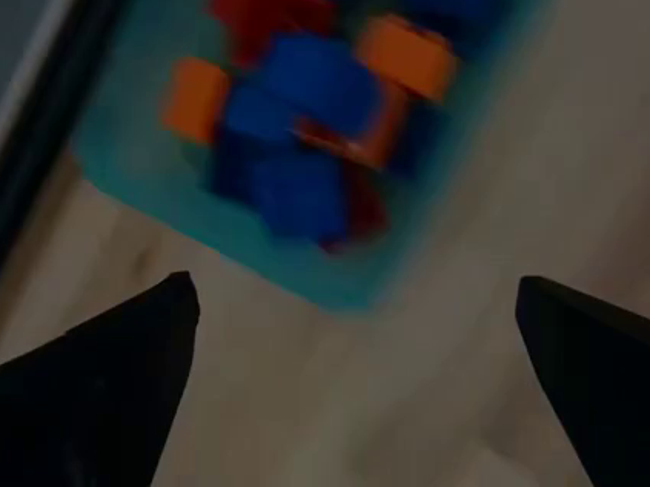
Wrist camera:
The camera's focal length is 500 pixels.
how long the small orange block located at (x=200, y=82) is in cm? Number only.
3.2

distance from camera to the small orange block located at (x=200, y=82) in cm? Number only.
20.6

